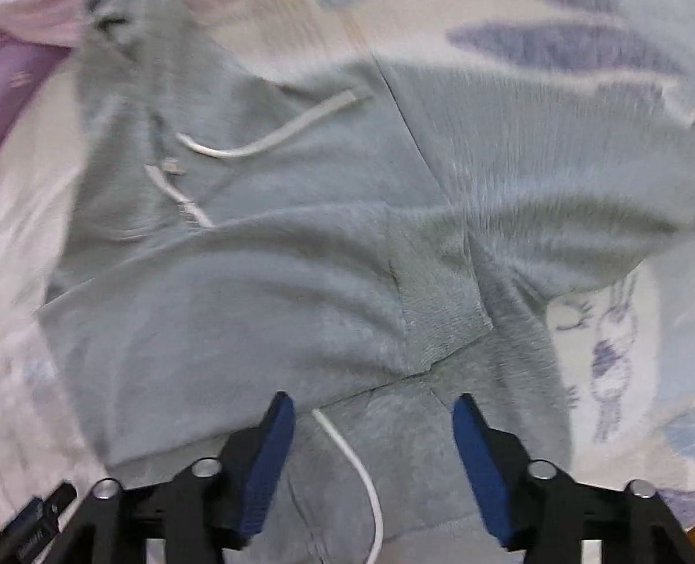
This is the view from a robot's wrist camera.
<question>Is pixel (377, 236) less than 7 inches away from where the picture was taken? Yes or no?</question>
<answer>no</answer>
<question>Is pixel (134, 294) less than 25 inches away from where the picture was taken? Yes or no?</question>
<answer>yes</answer>
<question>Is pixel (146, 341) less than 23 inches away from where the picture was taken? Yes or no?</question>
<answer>yes</answer>
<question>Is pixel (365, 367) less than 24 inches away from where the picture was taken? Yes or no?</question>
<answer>yes</answer>
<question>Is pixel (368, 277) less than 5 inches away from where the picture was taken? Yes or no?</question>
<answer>no</answer>
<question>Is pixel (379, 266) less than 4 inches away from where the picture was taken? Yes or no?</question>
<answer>no</answer>
